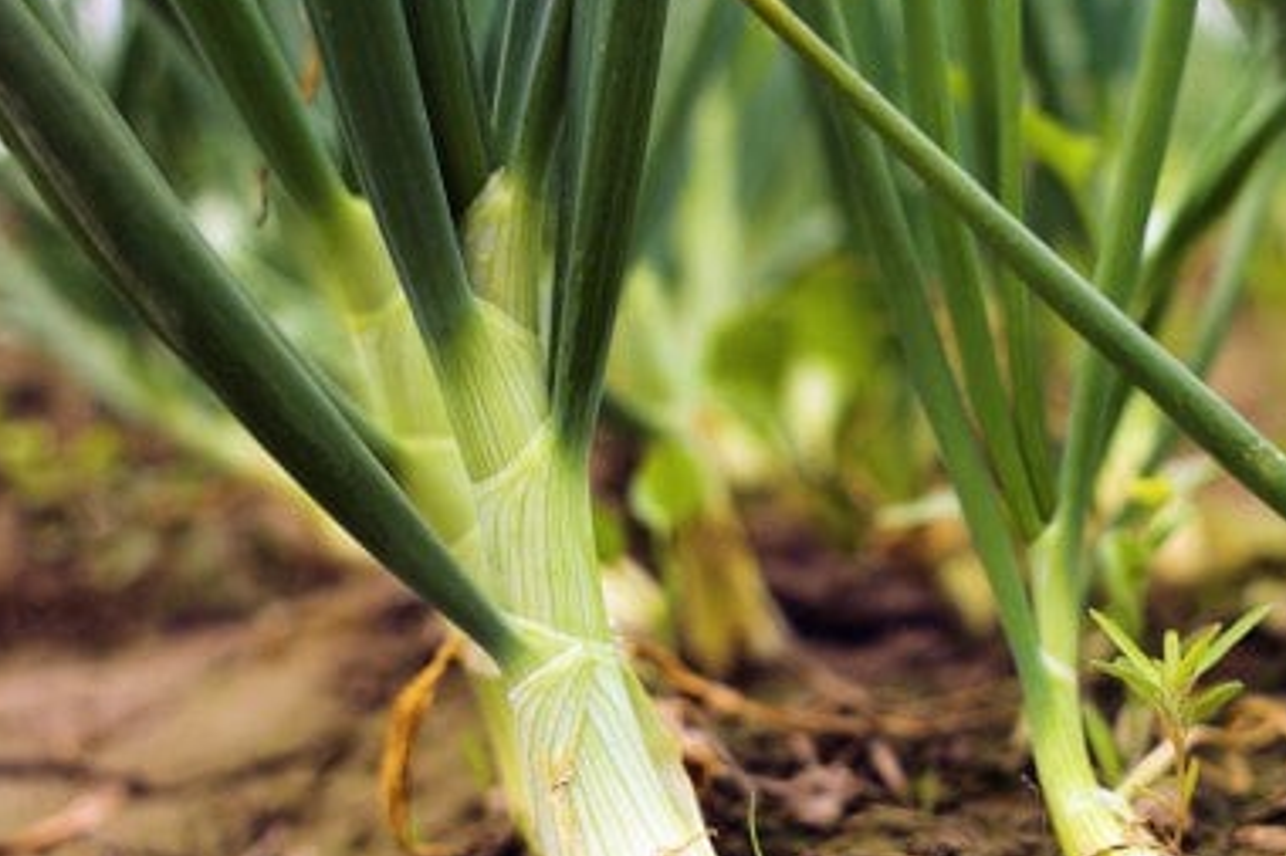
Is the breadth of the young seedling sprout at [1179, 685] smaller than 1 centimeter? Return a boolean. False
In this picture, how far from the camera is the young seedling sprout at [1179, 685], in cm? ~41.7 centimeters
